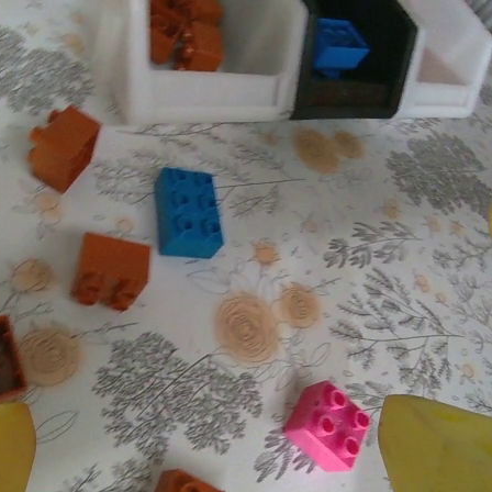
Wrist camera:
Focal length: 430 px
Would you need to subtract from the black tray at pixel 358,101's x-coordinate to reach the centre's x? Yes.
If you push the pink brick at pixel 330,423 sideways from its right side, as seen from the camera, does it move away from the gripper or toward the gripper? Toward the gripper.
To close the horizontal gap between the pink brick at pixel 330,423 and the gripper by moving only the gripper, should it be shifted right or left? Right.
